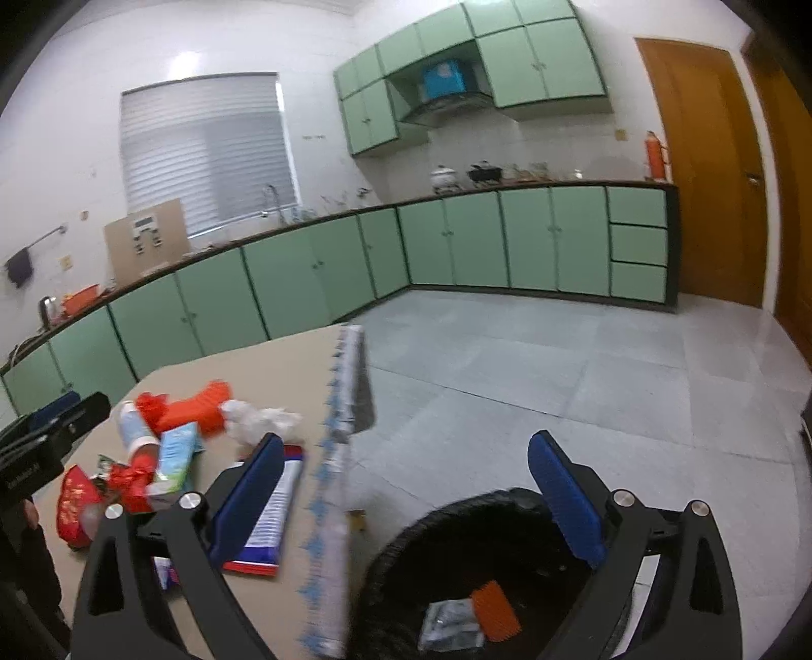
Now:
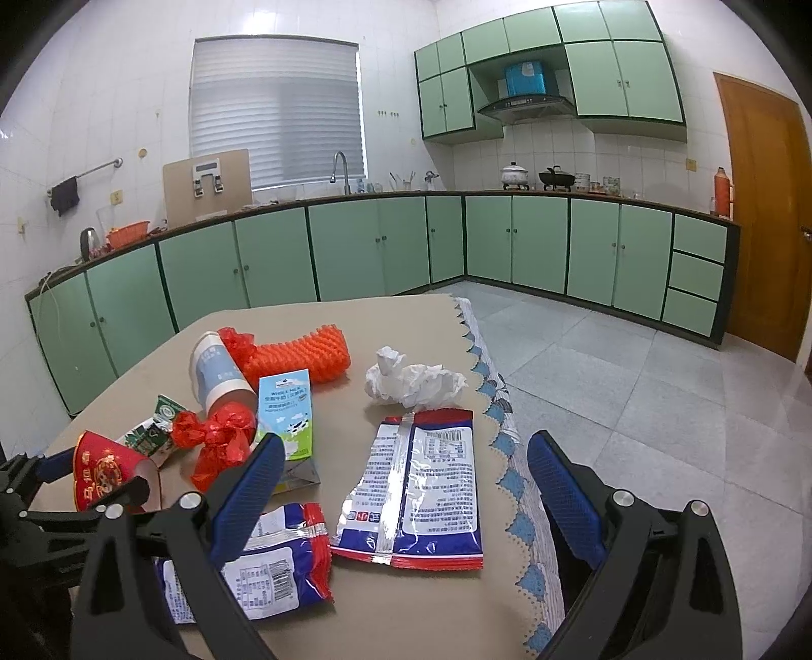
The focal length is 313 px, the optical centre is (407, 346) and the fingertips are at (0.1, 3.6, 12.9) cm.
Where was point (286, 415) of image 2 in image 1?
[177, 460]
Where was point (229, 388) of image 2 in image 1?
[140, 444]
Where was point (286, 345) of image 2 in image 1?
[187, 401]
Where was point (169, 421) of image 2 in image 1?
[107, 472]
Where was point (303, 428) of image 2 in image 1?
[183, 469]
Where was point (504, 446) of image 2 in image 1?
[321, 476]
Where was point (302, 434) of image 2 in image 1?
[181, 474]
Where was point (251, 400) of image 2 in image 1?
[156, 450]
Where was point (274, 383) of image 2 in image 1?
[172, 435]
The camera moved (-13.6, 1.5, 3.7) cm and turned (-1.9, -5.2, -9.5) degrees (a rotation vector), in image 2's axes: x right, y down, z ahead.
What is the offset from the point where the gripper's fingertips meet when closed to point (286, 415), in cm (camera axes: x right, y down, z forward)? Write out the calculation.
In image 1: (177, 460)
Lens distortion: too large to triangulate
Depth ≈ 22.8 cm
Right of the camera ≈ -9.5 cm
Down from the camera ≈ 5.4 cm
Offset = (right, down, depth) − fingertips = (-9.5, 5.4, 22.8) − (0.1, 3.6, 12.9) = (-9.6, 1.8, 9.9) cm
Is that point where the fingertips would close? no
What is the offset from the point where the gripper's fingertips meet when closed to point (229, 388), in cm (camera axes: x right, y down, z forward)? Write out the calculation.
In image 1: (140, 444)
Lens distortion: too large to triangulate
Depth ≈ 22.2 cm
Right of the camera ≈ -14.4 cm
Down from the camera ≈ 3.4 cm
Offset = (right, down, depth) − fingertips = (-14.4, 3.4, 22.2) − (0.1, 3.6, 12.9) = (-14.5, -0.2, 9.3) cm
Is that point where the fingertips would close? no
